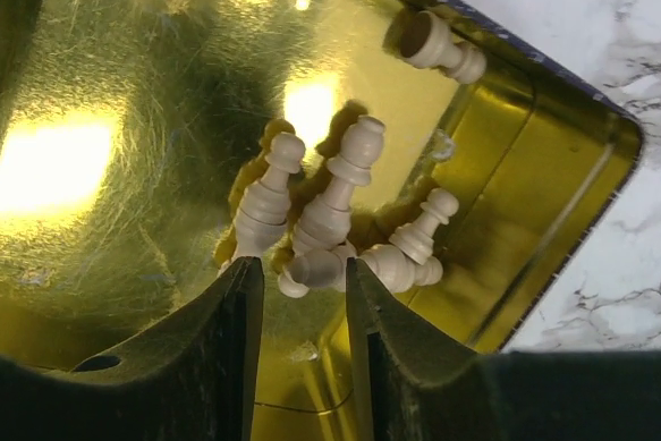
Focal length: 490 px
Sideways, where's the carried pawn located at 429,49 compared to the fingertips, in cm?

3.7 cm right

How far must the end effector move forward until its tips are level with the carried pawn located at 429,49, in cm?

4.5 cm

